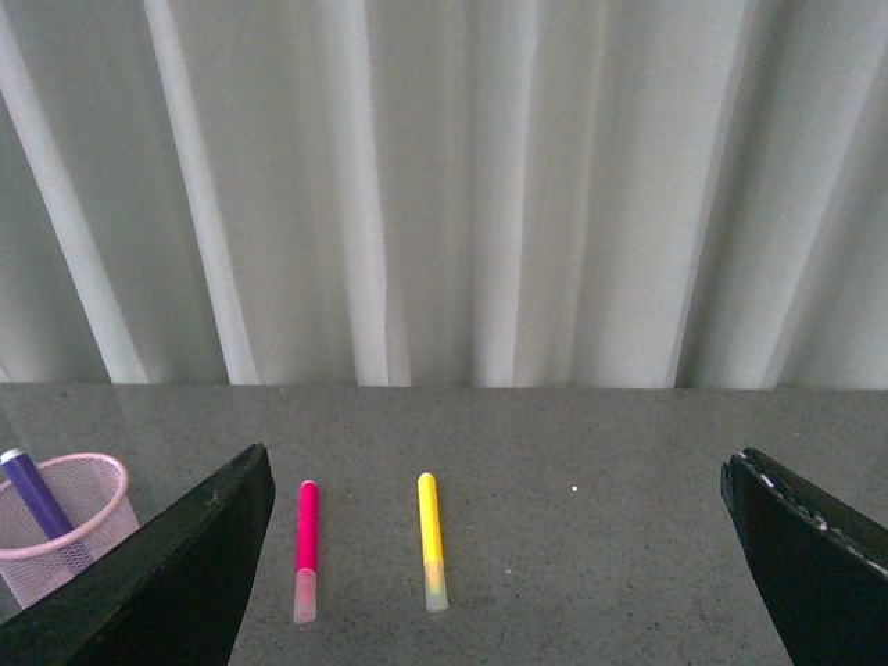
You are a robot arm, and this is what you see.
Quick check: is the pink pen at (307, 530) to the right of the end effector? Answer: No.
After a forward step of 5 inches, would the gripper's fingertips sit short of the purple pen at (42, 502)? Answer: Yes.
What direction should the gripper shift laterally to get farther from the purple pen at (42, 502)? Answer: right
